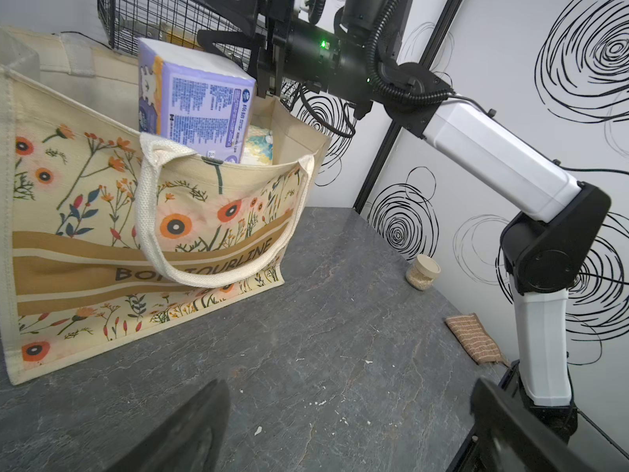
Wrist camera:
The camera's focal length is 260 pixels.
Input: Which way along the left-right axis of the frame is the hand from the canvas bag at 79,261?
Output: right
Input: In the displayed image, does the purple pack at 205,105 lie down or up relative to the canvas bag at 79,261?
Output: up
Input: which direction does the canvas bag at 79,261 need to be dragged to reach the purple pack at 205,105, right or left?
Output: right
